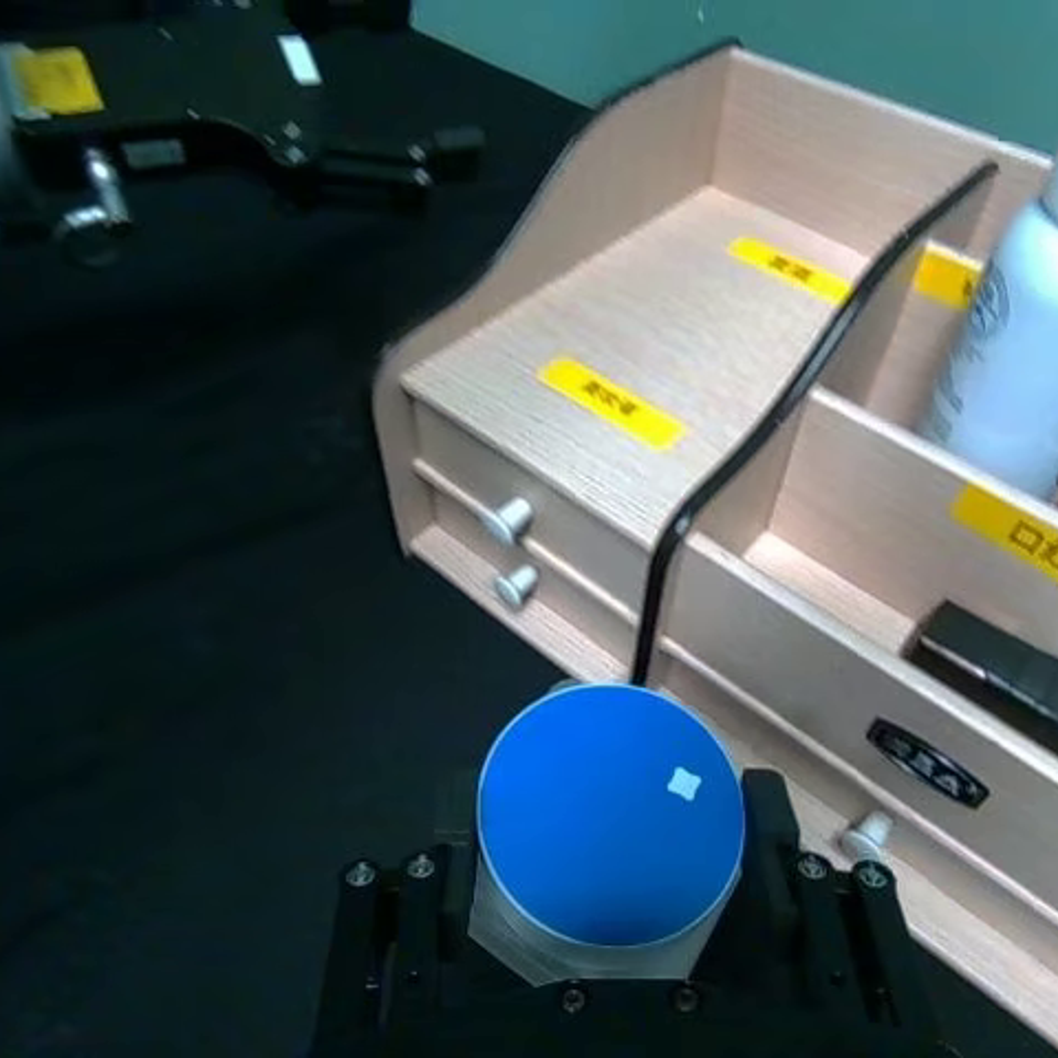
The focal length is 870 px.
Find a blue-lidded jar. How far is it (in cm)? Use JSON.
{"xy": [609, 805], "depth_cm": 15.2}
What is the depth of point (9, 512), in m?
0.340
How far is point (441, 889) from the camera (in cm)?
13.6
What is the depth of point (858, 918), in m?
0.132
